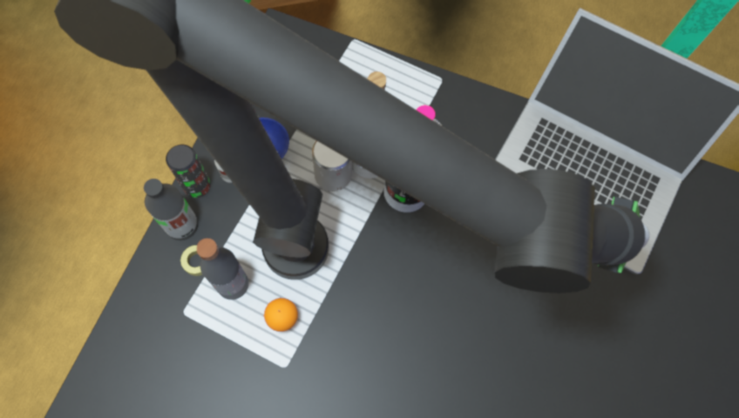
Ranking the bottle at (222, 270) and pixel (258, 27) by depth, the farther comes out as the bottle at (222, 270).
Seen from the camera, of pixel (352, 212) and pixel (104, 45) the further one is pixel (352, 212).
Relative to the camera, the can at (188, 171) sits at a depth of 109.8cm.
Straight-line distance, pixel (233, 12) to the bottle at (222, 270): 56.2cm.
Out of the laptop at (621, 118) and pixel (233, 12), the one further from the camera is the laptop at (621, 118).
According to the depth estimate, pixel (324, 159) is 112.7cm from the camera.
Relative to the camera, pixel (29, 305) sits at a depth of 186.6cm.
